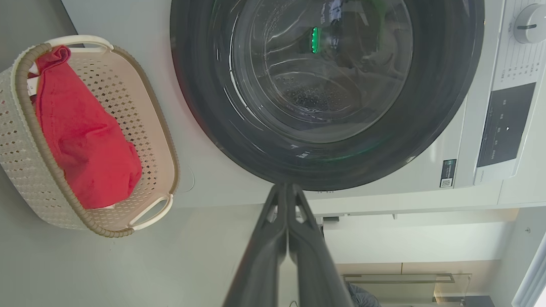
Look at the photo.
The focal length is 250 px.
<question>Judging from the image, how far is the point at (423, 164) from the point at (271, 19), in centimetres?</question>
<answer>It comes to 41.8 centimetres.</answer>
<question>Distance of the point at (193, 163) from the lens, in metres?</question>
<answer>Depth: 0.593 metres.</answer>
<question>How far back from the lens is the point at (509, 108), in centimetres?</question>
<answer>The point at (509, 108) sits about 43.1 centimetres away.</answer>
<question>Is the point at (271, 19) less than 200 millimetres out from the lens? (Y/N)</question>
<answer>N</answer>
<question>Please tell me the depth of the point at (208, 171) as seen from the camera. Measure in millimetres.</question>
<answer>598 millimetres from the camera.</answer>
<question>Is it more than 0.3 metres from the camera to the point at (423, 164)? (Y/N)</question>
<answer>Y</answer>
